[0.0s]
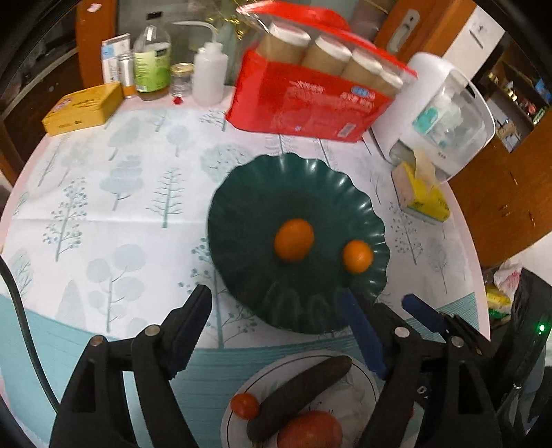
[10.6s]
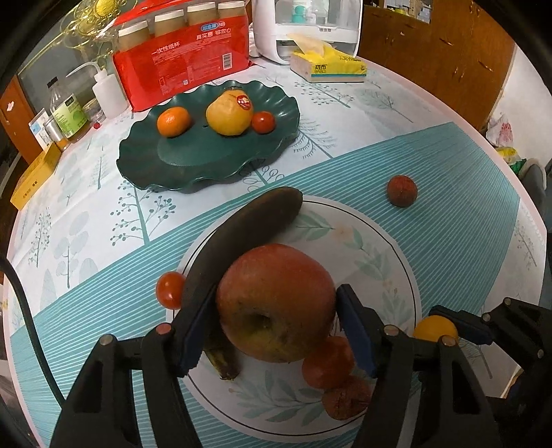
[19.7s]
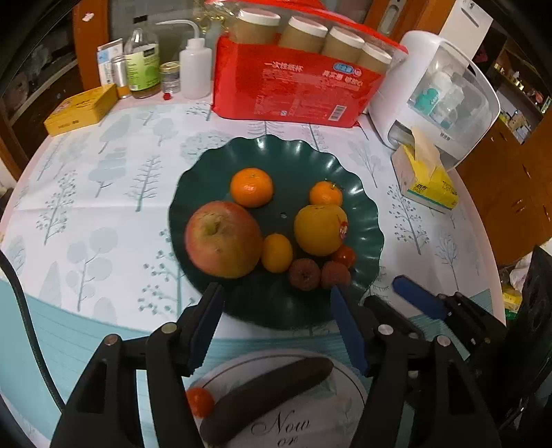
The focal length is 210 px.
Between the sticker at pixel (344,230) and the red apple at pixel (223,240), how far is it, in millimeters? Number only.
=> 113
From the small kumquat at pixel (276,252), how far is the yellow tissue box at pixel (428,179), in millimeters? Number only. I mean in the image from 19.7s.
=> 297
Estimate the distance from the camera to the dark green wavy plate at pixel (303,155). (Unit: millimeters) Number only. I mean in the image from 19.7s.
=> 284
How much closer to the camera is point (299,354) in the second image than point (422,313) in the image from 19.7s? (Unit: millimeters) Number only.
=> 131
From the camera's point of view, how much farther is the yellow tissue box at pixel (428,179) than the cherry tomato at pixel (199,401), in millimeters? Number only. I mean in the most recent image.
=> 158
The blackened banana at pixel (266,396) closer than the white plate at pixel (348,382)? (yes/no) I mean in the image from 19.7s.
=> Yes.
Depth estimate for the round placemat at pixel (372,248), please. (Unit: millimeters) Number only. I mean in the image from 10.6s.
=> 167
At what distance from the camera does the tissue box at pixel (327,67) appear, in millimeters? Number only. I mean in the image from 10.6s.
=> 303
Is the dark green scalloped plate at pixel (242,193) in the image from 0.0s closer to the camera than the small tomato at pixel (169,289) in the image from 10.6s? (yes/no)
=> No.
